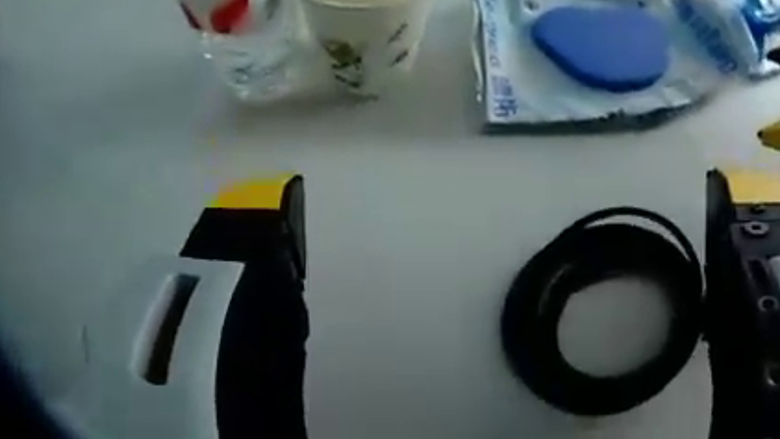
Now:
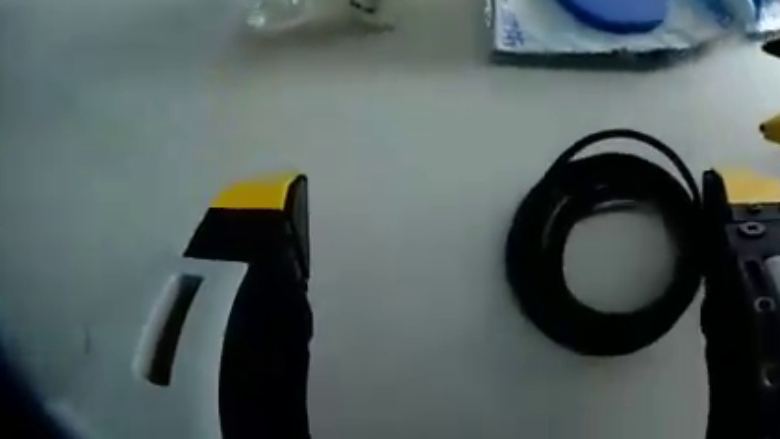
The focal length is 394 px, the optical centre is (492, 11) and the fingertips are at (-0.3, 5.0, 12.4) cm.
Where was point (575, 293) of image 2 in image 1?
[569, 360]
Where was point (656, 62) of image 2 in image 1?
[656, 121]
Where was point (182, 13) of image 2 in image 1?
[170, 76]
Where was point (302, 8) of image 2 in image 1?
[287, 79]
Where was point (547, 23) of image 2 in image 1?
[541, 86]
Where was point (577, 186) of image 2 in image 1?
[576, 255]
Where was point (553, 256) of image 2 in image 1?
[548, 325]
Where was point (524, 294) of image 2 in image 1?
[519, 362]
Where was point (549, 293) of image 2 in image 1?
[544, 359]
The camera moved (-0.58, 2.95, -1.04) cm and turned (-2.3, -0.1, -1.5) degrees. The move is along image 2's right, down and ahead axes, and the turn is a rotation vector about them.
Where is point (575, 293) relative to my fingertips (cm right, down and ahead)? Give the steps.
Same point in image 1: (569, 360)
Lens distortion: too large to triangulate
Estimated depth ≈ 14.5 cm
Right of the camera ≈ 3.8 cm
Down from the camera ≈ 13.0 cm
From the fingertips = (right, down, depth) - fingertips = (3.8, 13.0, 14.5) - (-0.3, 5.0, 12.4) = (4.1, 8.0, 2.1) cm
Would closing now pinch that exact spot? no
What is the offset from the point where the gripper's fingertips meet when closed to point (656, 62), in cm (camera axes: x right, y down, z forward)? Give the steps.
Same point in image 1: (656, 121)
Lens distortion: too large to triangulate
Estimated depth ≈ 25.7 cm
Right of the camera ≈ 11.5 cm
Down from the camera ≈ 3.5 cm
From the fingertips = (right, down, depth) - fingertips = (11.5, 3.5, 25.7) - (-0.3, 5.0, 12.4) = (11.8, -1.5, 13.3) cm
Would closing now pinch that exact spot? no
